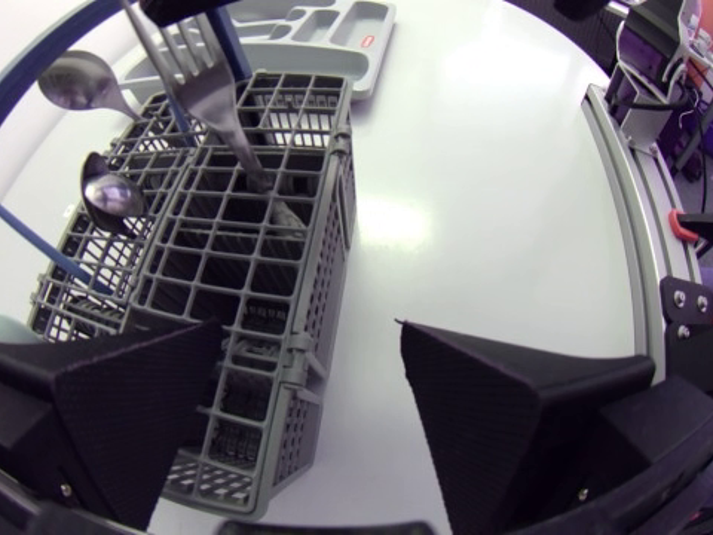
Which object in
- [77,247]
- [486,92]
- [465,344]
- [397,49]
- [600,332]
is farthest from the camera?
[397,49]

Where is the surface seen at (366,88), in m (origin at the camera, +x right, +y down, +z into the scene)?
(0.013, -0.179, 0.305)

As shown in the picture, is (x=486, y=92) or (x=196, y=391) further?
(x=486, y=92)

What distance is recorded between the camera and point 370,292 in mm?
246

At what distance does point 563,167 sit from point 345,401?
1.005 feet

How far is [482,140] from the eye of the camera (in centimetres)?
31.1

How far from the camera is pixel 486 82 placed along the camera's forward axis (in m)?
0.361

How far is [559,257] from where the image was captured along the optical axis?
0.822 ft

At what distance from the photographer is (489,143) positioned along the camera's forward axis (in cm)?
31.0

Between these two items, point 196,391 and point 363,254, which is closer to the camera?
point 196,391

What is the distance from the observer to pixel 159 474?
57 mm

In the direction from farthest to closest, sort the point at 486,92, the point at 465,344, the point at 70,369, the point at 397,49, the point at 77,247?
the point at 397,49 → the point at 486,92 → the point at 77,247 → the point at 465,344 → the point at 70,369

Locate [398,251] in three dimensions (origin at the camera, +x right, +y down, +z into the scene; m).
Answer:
(0.033, -0.012, 0.259)

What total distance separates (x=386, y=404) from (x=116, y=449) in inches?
7.35

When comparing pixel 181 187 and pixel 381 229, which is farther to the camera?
pixel 381 229

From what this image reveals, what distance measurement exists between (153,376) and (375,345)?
18.0 centimetres

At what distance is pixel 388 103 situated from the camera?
342 millimetres

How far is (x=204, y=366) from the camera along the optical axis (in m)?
0.087

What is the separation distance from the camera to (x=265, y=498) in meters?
0.088

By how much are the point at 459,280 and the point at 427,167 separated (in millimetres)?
114

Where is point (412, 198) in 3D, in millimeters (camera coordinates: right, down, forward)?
(48, -58, 281)

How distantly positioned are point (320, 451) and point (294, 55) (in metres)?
0.415

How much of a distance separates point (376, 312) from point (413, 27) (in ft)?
1.541
